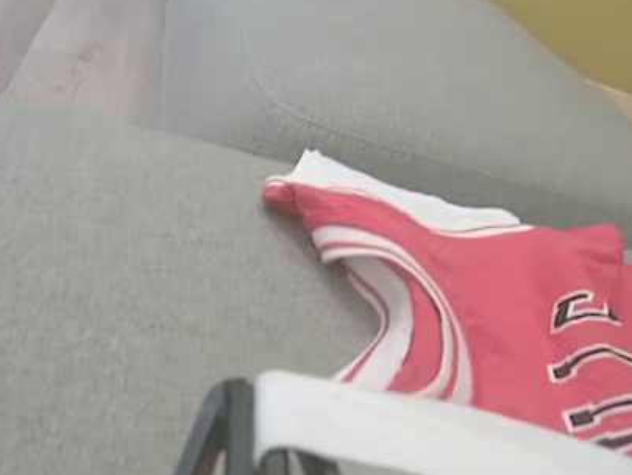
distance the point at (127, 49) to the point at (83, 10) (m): 0.21
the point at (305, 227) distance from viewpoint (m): 0.36
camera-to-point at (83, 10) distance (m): 1.78
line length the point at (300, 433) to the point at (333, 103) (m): 0.60
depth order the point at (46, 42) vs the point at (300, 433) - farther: point at (46, 42)
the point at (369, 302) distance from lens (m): 0.32
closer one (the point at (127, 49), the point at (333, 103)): point at (333, 103)
